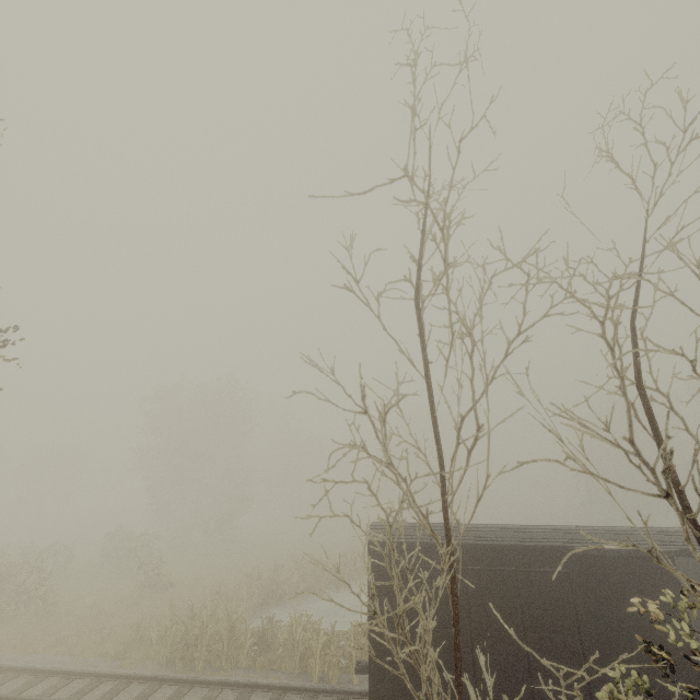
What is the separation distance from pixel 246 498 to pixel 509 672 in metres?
31.9

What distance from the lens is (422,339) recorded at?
4.47m

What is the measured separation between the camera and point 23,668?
12062 mm

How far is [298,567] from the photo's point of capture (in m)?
22.9

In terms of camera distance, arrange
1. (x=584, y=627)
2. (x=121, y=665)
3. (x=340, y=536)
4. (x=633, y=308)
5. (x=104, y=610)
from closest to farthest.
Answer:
(x=633, y=308) < (x=584, y=627) < (x=121, y=665) < (x=104, y=610) < (x=340, y=536)

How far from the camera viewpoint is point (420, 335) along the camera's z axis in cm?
447

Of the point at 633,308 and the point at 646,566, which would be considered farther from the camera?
the point at 646,566

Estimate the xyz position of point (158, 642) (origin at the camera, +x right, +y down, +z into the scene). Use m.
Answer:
(-7.80, 11.89, 14.22)

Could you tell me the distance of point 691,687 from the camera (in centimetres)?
402

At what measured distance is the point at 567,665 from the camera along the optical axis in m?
8.59

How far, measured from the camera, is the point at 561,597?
9055 millimetres

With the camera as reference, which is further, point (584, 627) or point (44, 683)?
point (44, 683)

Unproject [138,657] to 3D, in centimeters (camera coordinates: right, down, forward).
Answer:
(-807, 1174, 1334)

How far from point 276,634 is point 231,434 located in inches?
1008

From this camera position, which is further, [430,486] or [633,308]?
[430,486]

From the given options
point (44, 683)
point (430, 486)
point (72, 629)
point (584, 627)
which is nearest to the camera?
point (584, 627)

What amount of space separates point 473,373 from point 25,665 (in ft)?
62.7
